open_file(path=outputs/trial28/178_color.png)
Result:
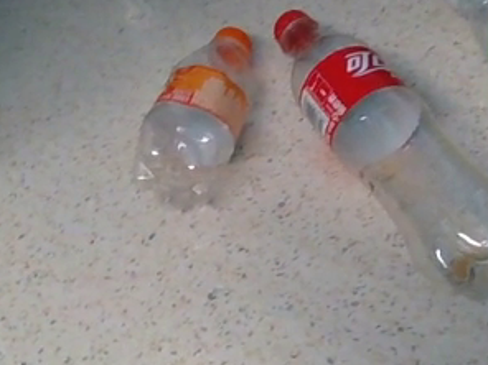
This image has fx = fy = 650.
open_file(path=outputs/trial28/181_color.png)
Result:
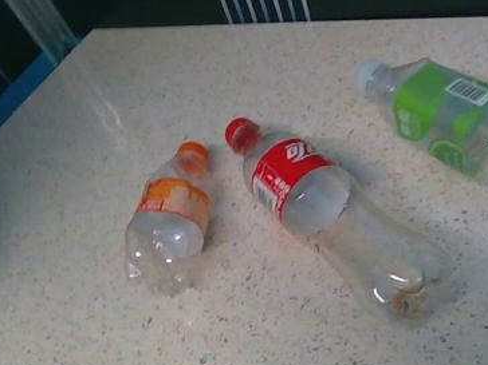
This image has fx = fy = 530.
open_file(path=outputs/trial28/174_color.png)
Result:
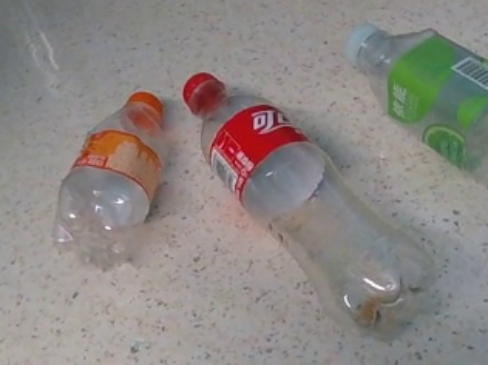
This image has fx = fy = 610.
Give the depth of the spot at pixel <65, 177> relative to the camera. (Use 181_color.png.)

Roughly 23.2 inches from the viewpoint.

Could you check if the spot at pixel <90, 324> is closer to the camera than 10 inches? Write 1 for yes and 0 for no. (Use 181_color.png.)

0

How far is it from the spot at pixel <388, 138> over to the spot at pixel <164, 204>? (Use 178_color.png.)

I'd say 6.1 inches.

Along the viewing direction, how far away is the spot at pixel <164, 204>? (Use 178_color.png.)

Its depth is about 17.1 inches.

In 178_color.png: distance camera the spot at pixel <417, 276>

It's about 13.9 inches away.

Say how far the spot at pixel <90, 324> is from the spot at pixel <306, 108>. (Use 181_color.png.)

Just about 11.2 inches.

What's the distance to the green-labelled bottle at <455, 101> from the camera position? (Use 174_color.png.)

15.0 inches.

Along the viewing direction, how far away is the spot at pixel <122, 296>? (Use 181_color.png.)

Around 17.3 inches.

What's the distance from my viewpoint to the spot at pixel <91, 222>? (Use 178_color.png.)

It's about 17.3 inches away.

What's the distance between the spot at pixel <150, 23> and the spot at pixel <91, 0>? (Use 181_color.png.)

My estimate is 3.8 inches.

